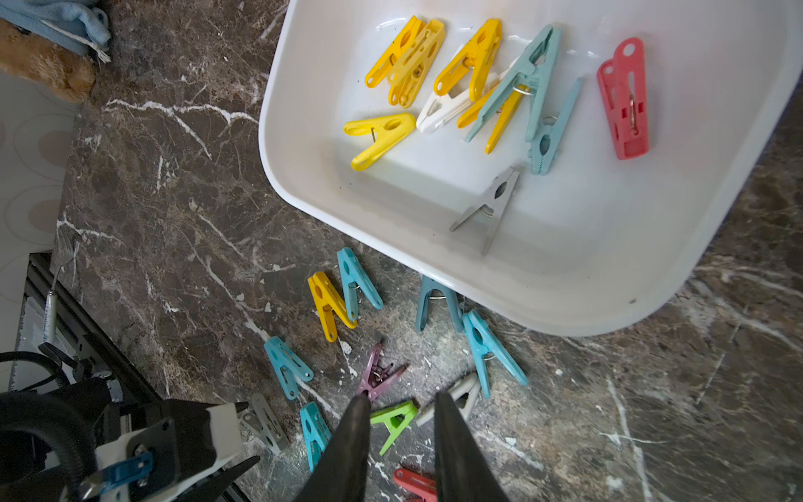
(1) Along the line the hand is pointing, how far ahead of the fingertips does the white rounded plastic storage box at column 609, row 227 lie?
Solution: 9.7 cm.
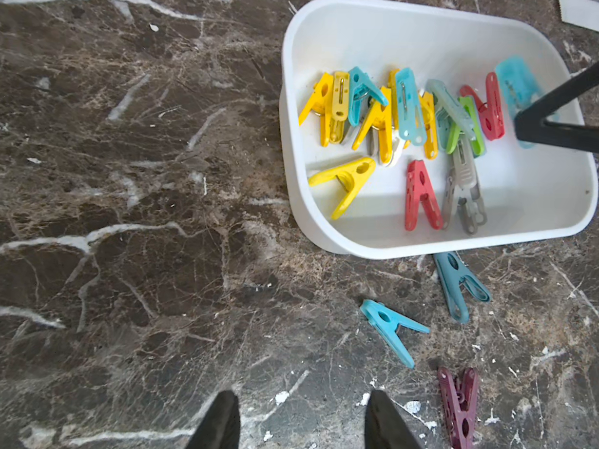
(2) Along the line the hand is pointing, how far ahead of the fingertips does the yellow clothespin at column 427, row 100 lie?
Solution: 23.8 cm.
